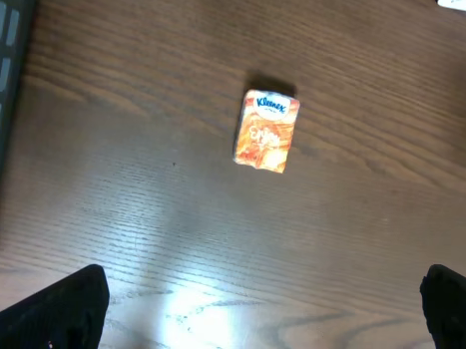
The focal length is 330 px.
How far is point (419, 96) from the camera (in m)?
0.37
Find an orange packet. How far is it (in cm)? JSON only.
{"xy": [269, 109], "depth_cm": 31.0}
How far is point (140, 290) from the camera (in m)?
0.35
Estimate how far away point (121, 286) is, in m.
0.34
